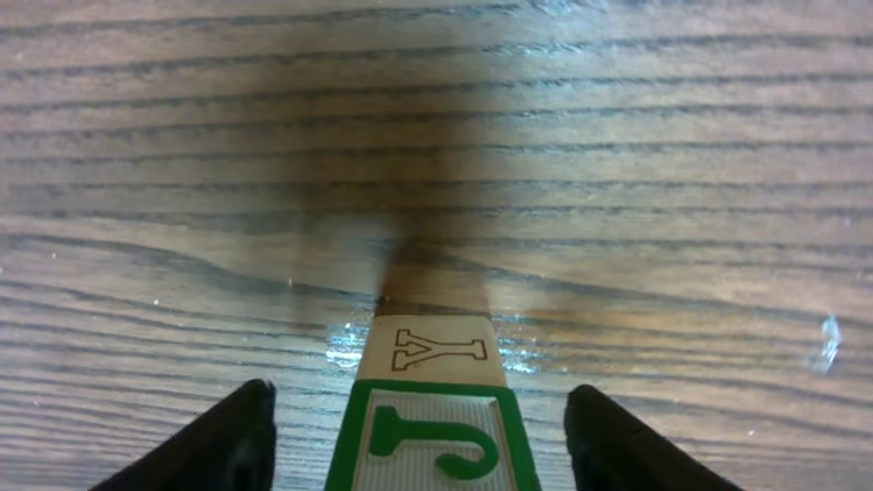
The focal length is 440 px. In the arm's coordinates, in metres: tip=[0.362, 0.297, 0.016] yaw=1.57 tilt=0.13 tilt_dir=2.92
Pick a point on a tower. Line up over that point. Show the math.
Tower: at (434, 353)
Spot straight below the gripper: (430, 354)
Error right in the picture ≈ 0.000 m
Error up in the picture ≈ 0.011 m
Picture right, in the arm's axes = (cos(yaw), sin(yaw)) = (cos(1.57), sin(1.57)) = (0.001, 1.000)
Picture up, in the arm's axes = (-sin(yaw), cos(yaw)) = (-1.000, 0.001)
Move = error right * picture right + error up * picture up = 0.000 * (0.001, 1.000) + 0.011 * (-1.000, 0.001) = (-0.011, 0.000) m
New position = tip + move = (0.362, 0.297) + (-0.011, 0.000) = (0.351, 0.297) m
Length of the move = sqrt((-0.011)^2 + 0.000^2) = 0.011 m
Already lined up (within 0.02 m)? 0.011 < 0.02, so yes
